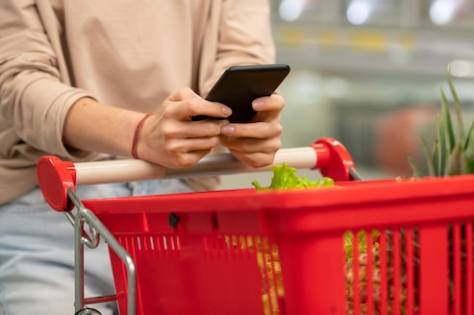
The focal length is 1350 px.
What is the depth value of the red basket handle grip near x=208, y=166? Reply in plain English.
Looks like 5.5ft.

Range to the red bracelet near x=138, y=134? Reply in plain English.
It's about 5.4ft away.

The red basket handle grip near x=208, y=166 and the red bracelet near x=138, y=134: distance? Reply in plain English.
They're about 0.3ft apart.

